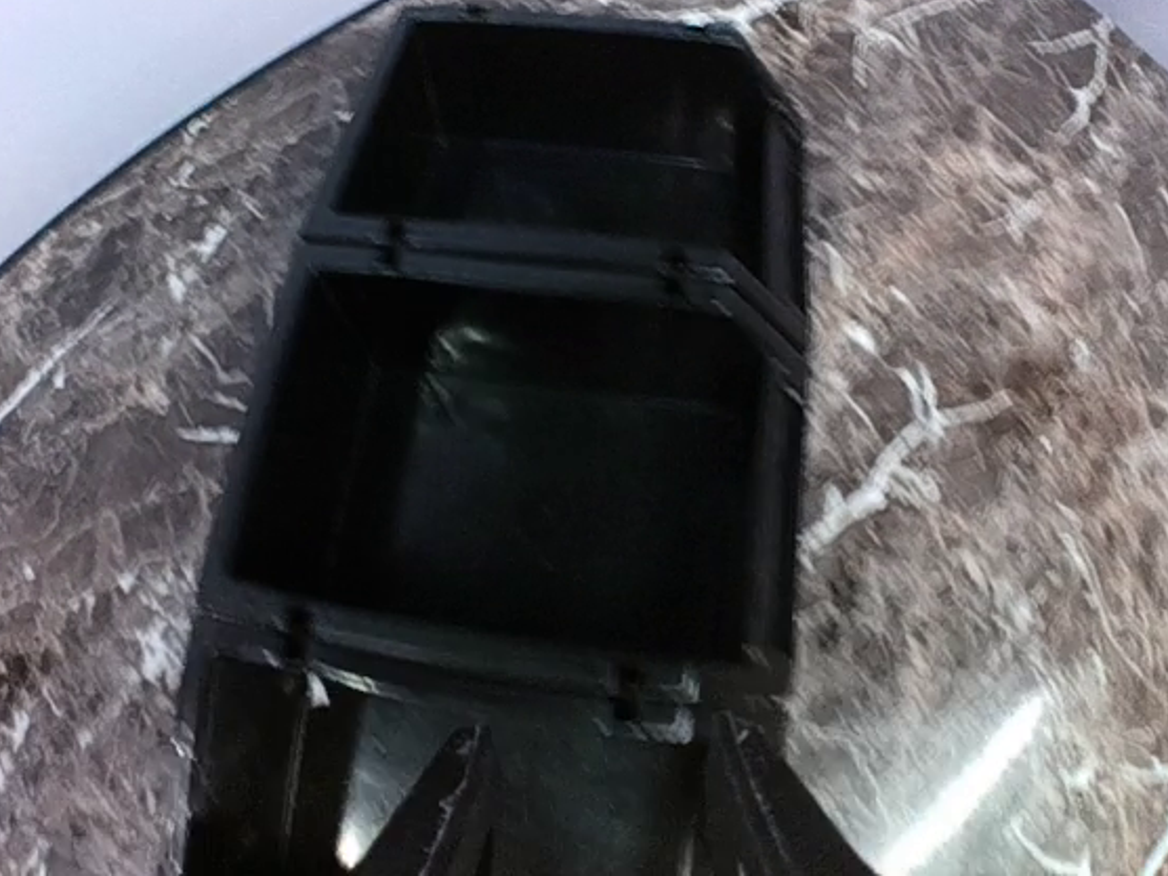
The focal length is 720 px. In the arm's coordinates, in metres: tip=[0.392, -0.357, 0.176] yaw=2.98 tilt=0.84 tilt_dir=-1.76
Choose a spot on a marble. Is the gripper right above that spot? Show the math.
Marble: at (1038, 681)
Going straight down, the gripper lands at: (596, 724)
Gap right in the picture ≈ 0.182 m
Gap up in the picture ≈ -0.008 m (measured parallel to the ground, though from here the point appears above the landing spot)
Picture right, in the arm's axes = (cos(yaw), sin(yaw)) = (cos(2.98), sin(2.98)) = (-0.987, 0.161)
Picture up, in the arm's axes = (-sin(yaw), cos(yaw)) = (-0.161, -0.987)
Move = gap right × picture right + gap up × picture up = 0.182 × (-0.987, 0.161) + (-0.008) × (-0.161, -0.987) = (-0.178, 0.037) m
New position = tip + move = (0.392, -0.357) + (-0.178, 0.037) = (0.214, -0.320) m
Distance to move = √((-0.178)² + 0.037²) = 0.182 m
Lined up (within 0.02 m)? 0.182 ≥ 0.02, so no
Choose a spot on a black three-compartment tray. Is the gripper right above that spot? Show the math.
Black three-compartment tray: at (515, 467)
Going straight down, the gripper lands at: (596, 724)
Gap right in the picture ≈ -0.028 m
Gap up in the picture ≈ 0.091 m
Picture right, in the arm's axes = (cos(yaw), sin(yaw)) = (cos(2.98), sin(2.98)) = (-0.987, 0.161)
Picture up, in the arm's axes = (-sin(yaw), cos(yaw)) = (-0.161, -0.987)
Move = gap right × picture right + gap up × picture up = -0.028 × (-0.987, 0.161) + 0.091 × (-0.161, -0.987) = (0.013, -0.094) m
New position = tip + move = (0.392, -0.357) + (0.013, -0.094) = (0.405, -0.451) m
Distance to move = √(0.013² + (-0.094)²) = 0.095 m
Lined up (within 0.02 m)? 0.095 ≥ 0.02, so no
